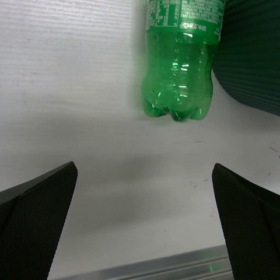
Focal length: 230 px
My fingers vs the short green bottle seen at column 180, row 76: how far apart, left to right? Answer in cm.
2.6 cm to the right.
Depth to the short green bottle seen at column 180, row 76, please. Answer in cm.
17.2 cm.
